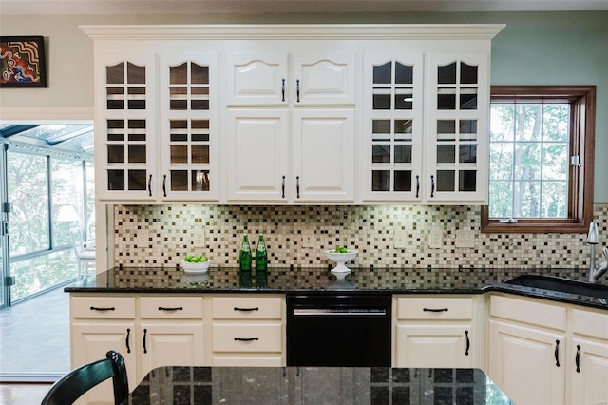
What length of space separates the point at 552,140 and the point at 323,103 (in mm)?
1752

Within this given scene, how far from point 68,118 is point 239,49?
1402 millimetres

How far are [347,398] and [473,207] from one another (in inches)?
83.4

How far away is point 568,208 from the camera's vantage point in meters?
2.81

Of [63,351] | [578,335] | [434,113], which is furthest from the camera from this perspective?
[63,351]

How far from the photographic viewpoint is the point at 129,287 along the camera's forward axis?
225 cm

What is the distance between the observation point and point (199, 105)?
246 centimetres

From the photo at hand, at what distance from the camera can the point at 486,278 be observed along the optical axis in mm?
2506

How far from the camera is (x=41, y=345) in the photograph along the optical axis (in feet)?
11.9

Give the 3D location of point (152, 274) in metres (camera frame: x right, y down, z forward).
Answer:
(-1.04, 0.49, 2.62)

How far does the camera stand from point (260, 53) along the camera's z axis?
7.95ft

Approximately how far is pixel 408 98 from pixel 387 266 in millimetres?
1187

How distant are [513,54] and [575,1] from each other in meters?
0.48

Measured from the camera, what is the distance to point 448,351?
224 cm

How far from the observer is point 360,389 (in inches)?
42.3

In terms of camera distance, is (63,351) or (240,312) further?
(63,351)

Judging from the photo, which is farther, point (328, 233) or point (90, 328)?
point (328, 233)

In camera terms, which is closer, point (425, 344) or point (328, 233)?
point (425, 344)

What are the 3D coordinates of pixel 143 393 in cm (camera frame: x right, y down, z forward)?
(-44, 52, 105)

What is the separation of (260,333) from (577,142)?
101 inches

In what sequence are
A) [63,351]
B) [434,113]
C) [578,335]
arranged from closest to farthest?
[578,335] < [434,113] < [63,351]

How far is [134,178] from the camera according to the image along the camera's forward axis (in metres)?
2.49

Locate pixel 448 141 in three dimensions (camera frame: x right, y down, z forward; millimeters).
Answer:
(917, -388, 2426)
